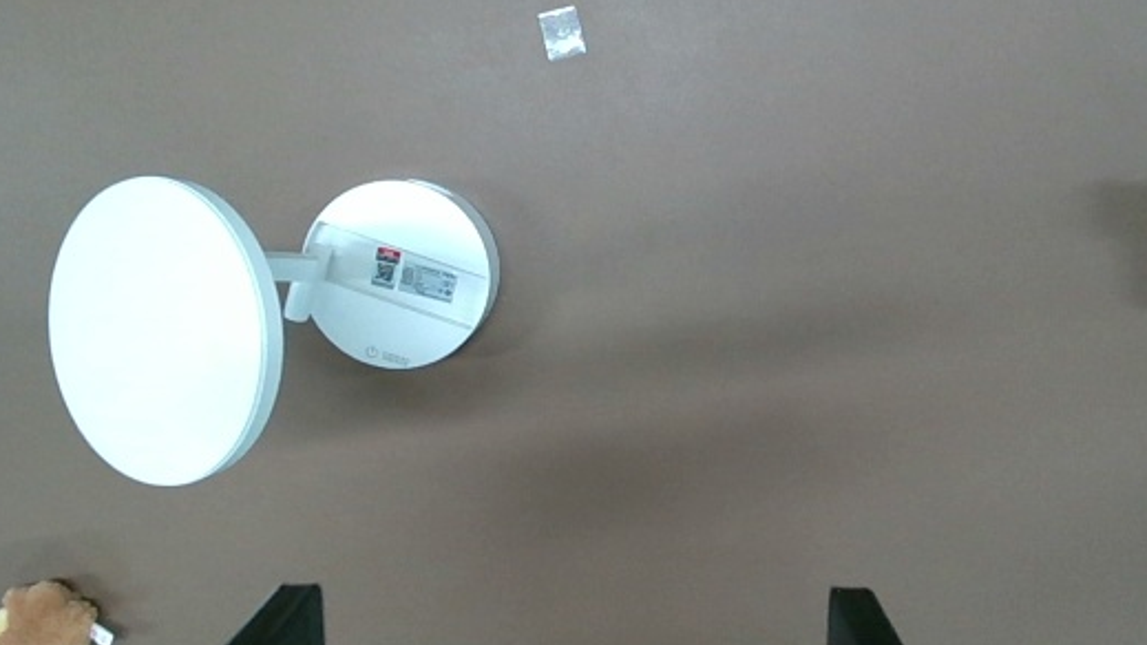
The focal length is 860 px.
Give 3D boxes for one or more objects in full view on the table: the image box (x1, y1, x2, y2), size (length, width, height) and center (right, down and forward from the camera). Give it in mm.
1. white round lamp: [49, 177, 499, 486], [141, 112, 256], [-127, -14, 442] mm

